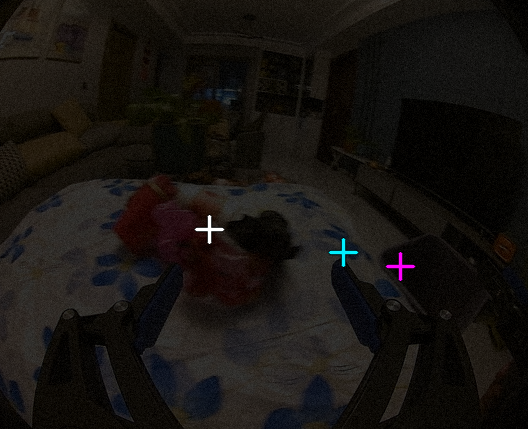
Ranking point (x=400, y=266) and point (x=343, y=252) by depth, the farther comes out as point (x=400, y=266).
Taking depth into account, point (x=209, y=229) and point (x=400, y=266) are 425 mm apart.
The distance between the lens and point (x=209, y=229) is 191 mm.
